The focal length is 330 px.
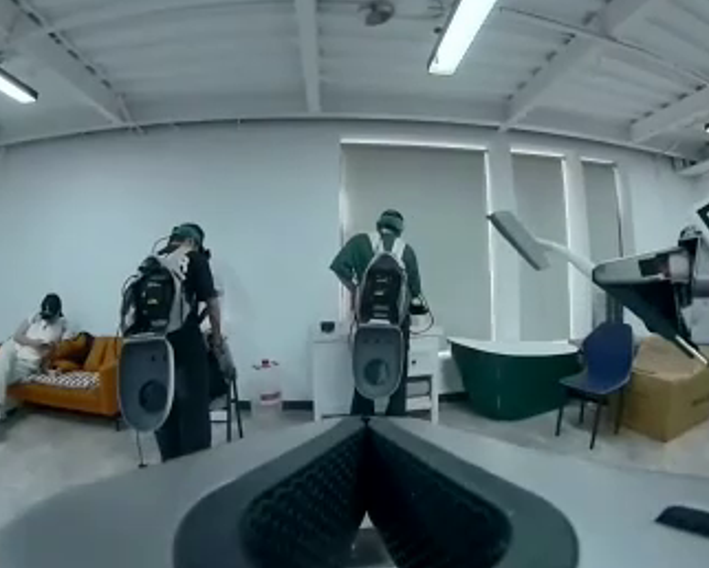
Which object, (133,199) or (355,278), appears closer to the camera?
(355,278)

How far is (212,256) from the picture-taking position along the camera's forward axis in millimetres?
3146

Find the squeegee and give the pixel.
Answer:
(520, 238)

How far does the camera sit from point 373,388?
2.120 meters

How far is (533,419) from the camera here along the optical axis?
2662 millimetres

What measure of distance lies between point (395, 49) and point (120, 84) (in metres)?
2.611

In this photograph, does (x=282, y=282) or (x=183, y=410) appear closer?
(x=183, y=410)

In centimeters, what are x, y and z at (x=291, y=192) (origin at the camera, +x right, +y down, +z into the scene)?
(-64.0, -91.3, 322.4)

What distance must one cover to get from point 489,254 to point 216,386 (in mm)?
2945

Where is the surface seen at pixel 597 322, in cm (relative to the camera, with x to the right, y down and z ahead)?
(307.4, 55.3, 360.3)

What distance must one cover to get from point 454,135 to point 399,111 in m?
0.774

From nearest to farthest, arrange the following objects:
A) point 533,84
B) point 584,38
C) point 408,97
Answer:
point 584,38 → point 533,84 → point 408,97

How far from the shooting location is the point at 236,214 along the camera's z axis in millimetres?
3173

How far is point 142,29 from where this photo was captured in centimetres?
182.7

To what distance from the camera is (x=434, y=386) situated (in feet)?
9.214

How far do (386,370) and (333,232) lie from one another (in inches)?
63.68

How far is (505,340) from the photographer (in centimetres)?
342.7

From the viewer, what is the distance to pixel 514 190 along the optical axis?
342.8 cm
